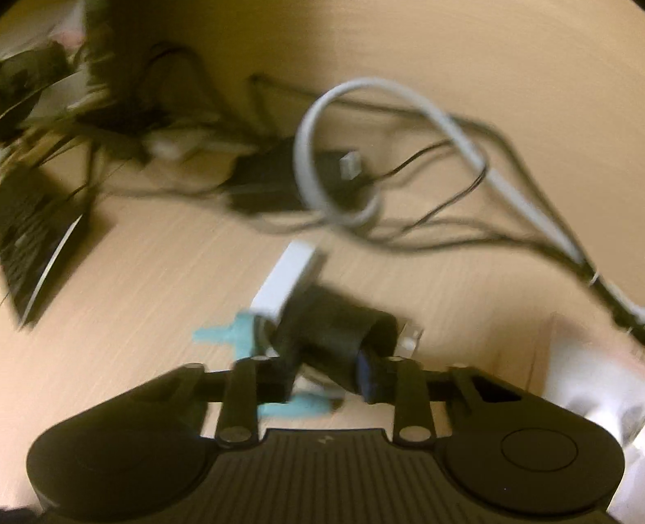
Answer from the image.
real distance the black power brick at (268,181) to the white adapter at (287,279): 93 mm
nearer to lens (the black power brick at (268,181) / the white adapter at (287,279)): The white adapter
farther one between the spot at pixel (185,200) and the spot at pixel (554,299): The spot at pixel (185,200)
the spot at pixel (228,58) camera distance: 265 mm
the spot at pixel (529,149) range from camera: 175 mm
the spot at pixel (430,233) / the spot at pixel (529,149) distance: 112 mm
